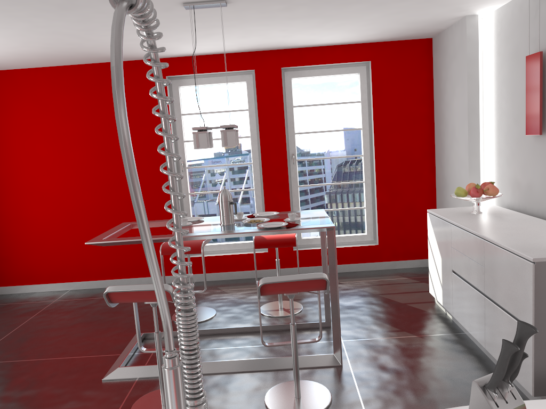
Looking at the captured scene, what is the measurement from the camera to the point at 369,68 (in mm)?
5386

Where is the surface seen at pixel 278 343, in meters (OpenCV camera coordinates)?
(0.03, 0.90, 3.07)

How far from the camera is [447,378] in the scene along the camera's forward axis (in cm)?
304

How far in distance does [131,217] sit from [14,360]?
212 cm

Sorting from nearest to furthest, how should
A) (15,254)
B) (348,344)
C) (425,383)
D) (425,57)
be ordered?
(425,383) < (348,344) < (425,57) < (15,254)

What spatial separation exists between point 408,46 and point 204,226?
3.28 m

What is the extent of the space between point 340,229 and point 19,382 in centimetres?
360

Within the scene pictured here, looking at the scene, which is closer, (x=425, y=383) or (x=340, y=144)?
(x=425, y=383)

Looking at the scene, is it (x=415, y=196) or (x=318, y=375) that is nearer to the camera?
(x=318, y=375)

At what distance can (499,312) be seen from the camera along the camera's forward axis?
2961 mm

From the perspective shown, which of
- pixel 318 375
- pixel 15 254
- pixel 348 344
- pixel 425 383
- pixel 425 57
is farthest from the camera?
pixel 15 254

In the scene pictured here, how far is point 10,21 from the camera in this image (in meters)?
3.48

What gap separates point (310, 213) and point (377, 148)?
1974 millimetres

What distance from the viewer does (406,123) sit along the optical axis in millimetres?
5361

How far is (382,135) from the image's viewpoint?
5.38m

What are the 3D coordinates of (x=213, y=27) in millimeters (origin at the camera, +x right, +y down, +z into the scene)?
(-515, -1531, 4095)

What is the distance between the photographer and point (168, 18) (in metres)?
3.71

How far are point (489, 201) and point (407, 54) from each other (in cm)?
188

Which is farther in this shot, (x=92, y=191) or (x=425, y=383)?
(x=92, y=191)

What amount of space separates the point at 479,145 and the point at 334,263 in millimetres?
2178

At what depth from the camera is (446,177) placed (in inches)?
201

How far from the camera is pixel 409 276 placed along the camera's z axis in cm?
526

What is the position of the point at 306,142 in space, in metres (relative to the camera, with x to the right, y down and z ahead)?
(0.40, -0.72, 5.53)
